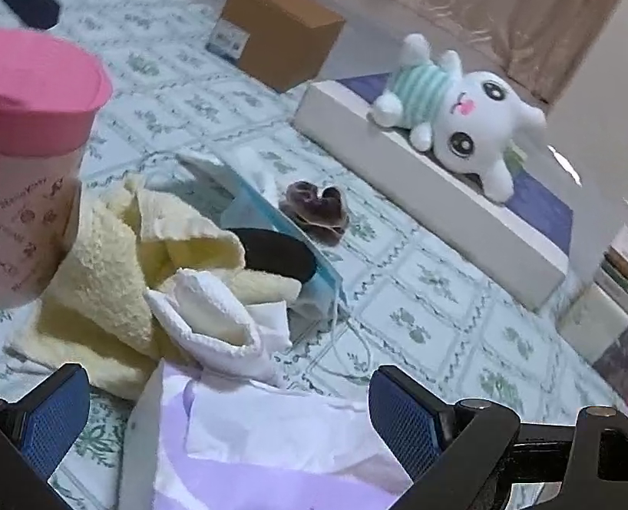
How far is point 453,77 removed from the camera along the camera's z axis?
0.610 meters

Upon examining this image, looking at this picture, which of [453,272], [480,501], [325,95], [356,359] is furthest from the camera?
[325,95]

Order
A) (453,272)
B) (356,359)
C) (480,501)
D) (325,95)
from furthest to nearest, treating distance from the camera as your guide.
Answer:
(325,95) → (453,272) → (356,359) → (480,501)

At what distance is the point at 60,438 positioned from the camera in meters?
0.106

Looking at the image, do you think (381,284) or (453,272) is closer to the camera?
(381,284)

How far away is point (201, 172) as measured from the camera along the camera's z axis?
492 mm

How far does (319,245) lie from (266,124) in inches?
7.96

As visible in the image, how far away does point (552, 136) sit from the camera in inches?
53.55

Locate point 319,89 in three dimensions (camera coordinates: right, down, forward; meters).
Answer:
(0.009, -0.187, 0.636)

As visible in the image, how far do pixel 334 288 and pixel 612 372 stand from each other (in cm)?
39.0

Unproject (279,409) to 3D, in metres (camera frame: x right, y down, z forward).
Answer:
(-0.014, 0.067, 0.243)

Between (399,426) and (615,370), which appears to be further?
(615,370)

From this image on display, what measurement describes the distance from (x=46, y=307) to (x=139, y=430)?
10.3 centimetres

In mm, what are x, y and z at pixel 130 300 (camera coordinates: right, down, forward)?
(-94, 24, 286)

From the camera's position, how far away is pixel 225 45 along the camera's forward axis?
719 mm

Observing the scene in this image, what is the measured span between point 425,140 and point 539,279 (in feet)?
0.640

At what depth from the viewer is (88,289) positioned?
10.74 inches

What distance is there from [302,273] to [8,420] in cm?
29.1

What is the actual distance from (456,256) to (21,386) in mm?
460

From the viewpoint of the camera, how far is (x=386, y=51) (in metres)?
1.204

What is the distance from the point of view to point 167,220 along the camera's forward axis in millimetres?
290

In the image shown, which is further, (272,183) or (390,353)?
(272,183)

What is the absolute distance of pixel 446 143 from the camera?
60.7 centimetres
